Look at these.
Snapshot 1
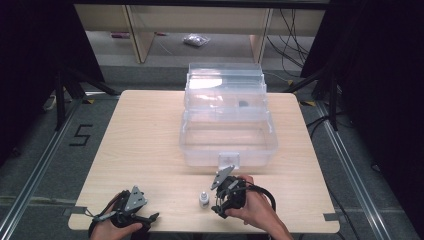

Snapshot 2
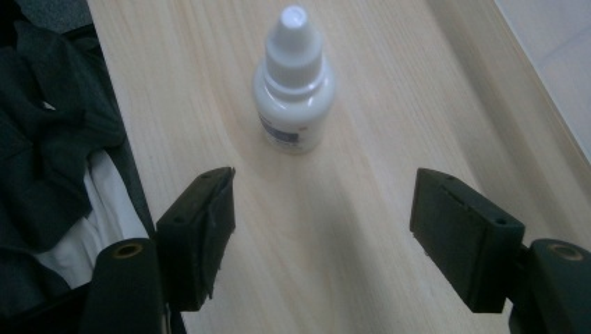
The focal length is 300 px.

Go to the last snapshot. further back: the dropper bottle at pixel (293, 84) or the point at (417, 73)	the point at (417, 73)
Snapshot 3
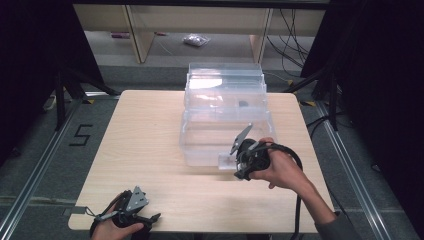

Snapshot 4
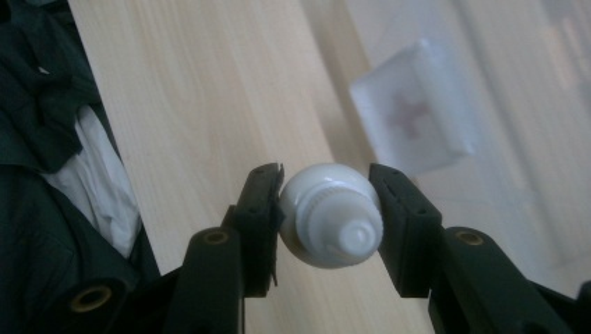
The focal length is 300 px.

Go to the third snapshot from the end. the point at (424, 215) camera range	3.7 inches
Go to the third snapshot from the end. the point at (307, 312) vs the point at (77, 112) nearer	the point at (307, 312)
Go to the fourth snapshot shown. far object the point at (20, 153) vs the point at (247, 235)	the point at (20, 153)
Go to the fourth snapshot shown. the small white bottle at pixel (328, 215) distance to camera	3.0 inches
